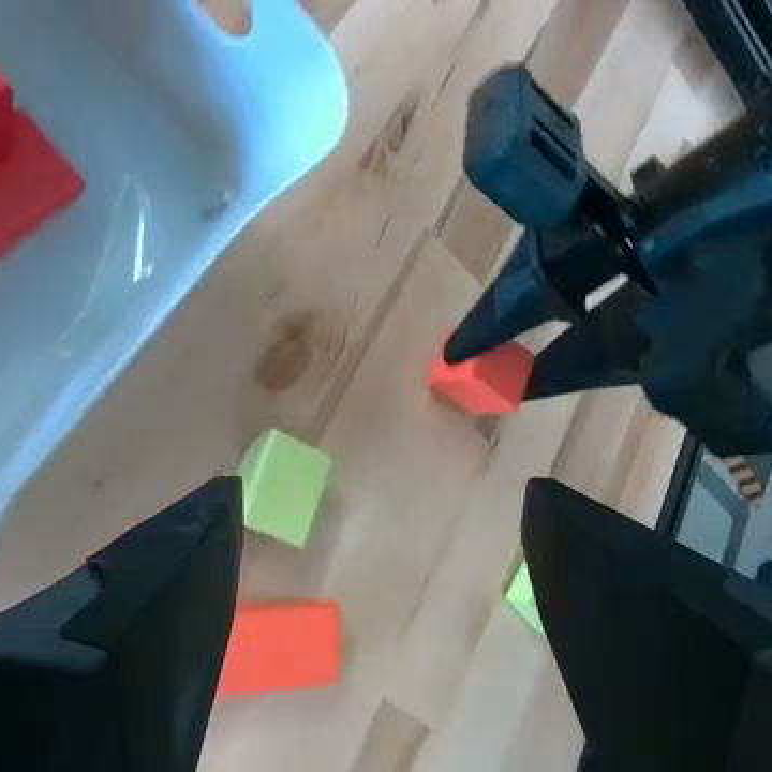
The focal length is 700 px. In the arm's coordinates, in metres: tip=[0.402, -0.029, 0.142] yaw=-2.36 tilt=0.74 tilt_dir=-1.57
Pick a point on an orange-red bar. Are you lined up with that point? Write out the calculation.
Orange-red bar: at (279, 646)
Where the gripper would land if lowered vertically: (116, 506)
Gap right in the image ~ 0.057 m
Gap up in the image ~ -0.050 m
Image right, in the arm's axes = (cos(yaw), sin(yaw)) = (cos(-2.36), sin(-2.36)) = (-0.710, -0.704)
Image up, in the arm's axes = (-sin(yaw), cos(yaw)) = (0.704, -0.710)
Move = gap right * image right + gap up * image up = 0.057 * (-0.710, -0.704) + (-0.050) * (0.704, -0.710) = (-0.076, -0.005) m
Target = tip + move = (0.402, -0.029) + (-0.076, -0.005) = (0.326, -0.034) m
Distance to move = sqrt((-0.076)**2 + (-0.005)**2) = 0.076 m
Lined up (within 0.02 m)? 0.076 >= 0.02, so no
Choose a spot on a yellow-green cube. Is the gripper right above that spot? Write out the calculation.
Yellow-green cube: at (281, 487)
Where the gripper would land if lowered vertically: (116, 506)
Gap right in the image ~ 0.055 m
Gap up in the image ~ 0.007 m
Image right, in the arm's axes = (cos(yaw), sin(yaw)) = (cos(-2.36), sin(-2.36)) = (-0.710, -0.704)
Image up, in the arm's axes = (-sin(yaw), cos(yaw)) = (0.704, -0.710)
Move = gap right * image right + gap up * image up = 0.055 * (-0.710, -0.704) + 0.007 * (0.704, -0.710) = (-0.034, -0.044) m
Target = tip + move = (0.402, -0.029) + (-0.034, -0.044) = (0.368, -0.073) m
Distance to move = sqrt((-0.034)**2 + (-0.044)**2) = 0.056 m
Lined up (within 0.02 m)? 0.056 >= 0.02, so no
